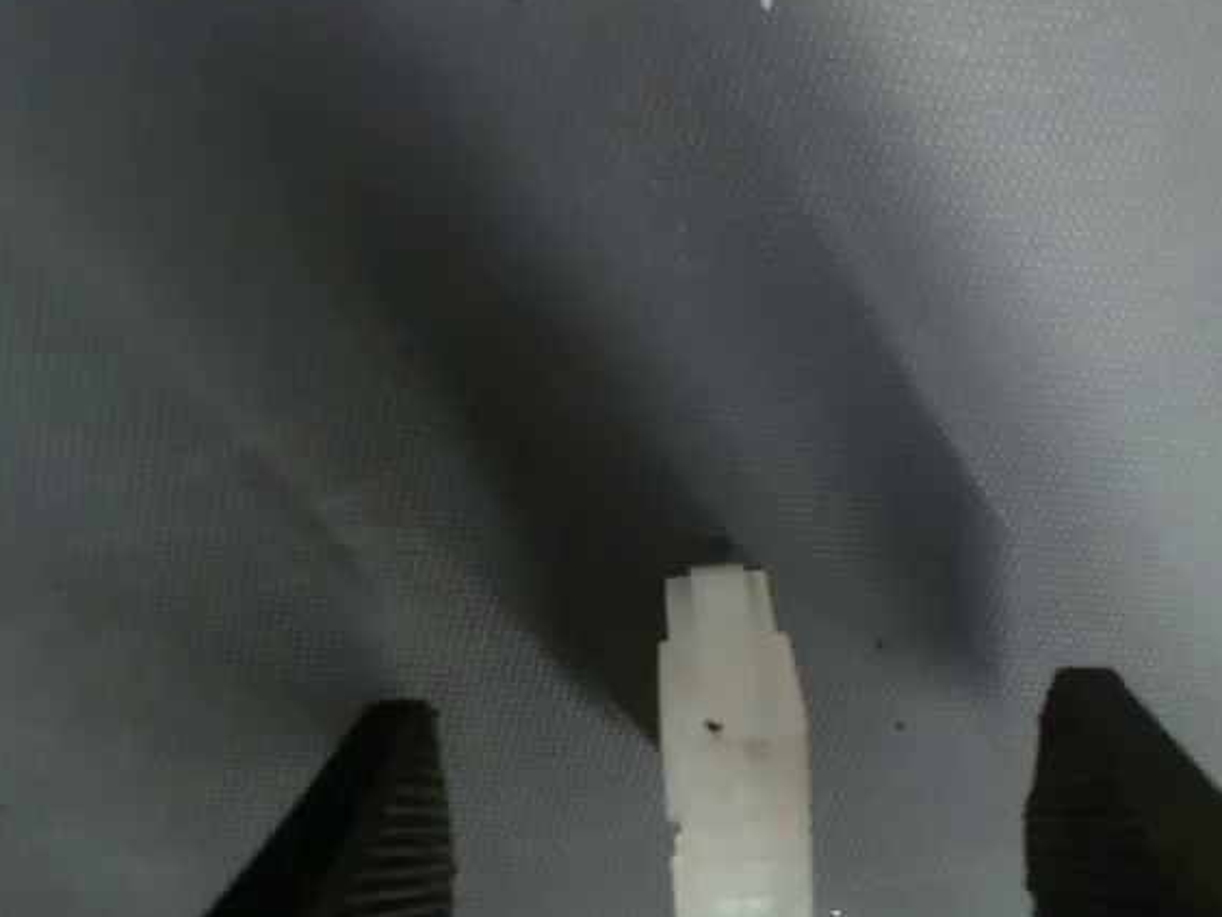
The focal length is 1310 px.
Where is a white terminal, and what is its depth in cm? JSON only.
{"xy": [733, 727], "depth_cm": 10.8}
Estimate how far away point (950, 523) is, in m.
0.129
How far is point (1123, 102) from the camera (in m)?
0.114
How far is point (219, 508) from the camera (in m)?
0.125
